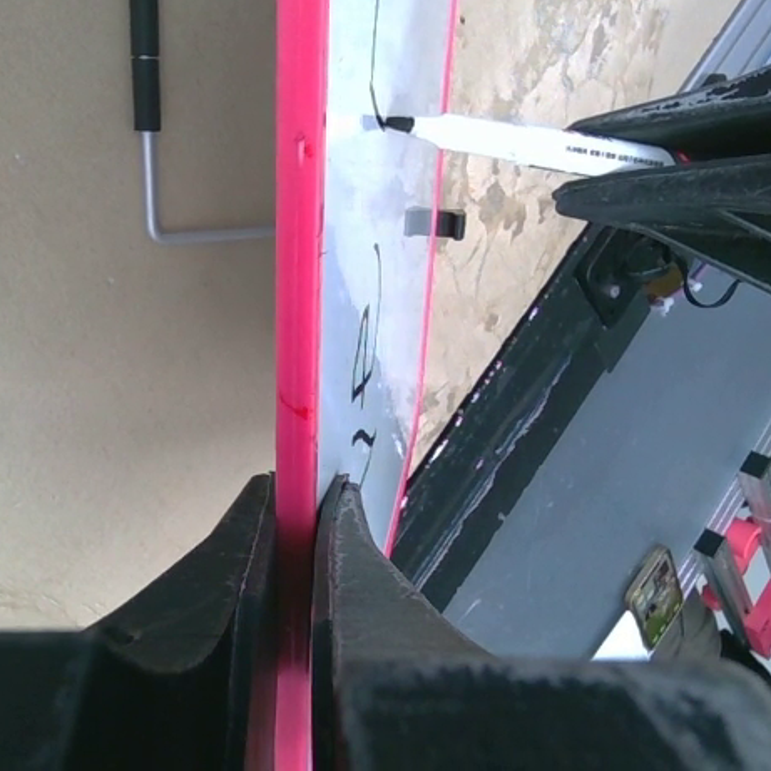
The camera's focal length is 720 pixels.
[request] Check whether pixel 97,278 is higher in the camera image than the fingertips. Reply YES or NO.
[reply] YES.
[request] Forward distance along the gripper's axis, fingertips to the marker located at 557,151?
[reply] Approx. 74 mm.
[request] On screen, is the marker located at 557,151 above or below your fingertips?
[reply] Above.
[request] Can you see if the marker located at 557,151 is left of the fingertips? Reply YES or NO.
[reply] NO.
